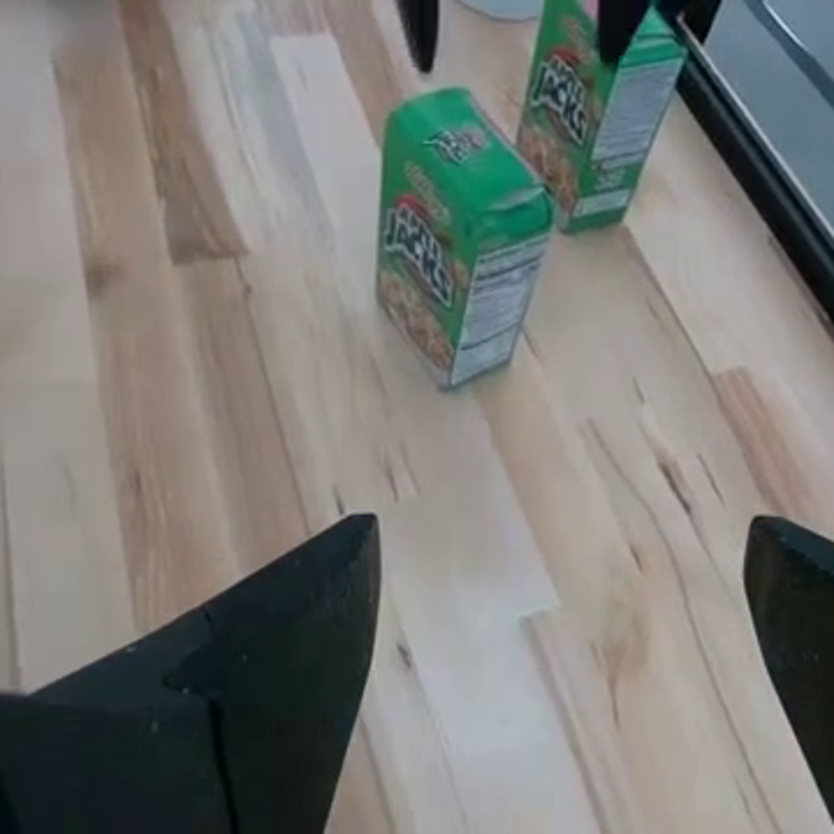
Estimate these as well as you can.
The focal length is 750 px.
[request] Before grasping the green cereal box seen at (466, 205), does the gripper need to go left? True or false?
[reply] True
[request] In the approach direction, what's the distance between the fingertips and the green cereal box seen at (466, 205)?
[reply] 20.6 cm
